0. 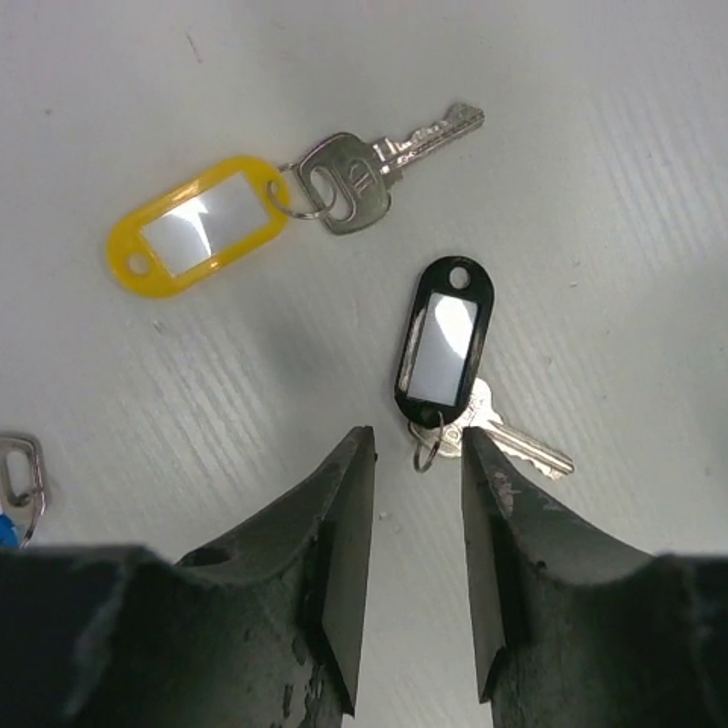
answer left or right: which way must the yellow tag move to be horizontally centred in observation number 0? Right.
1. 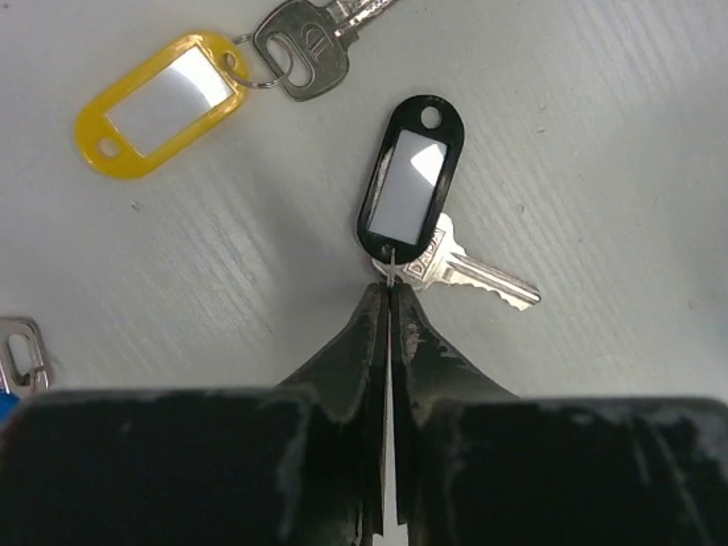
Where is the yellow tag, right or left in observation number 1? Left.
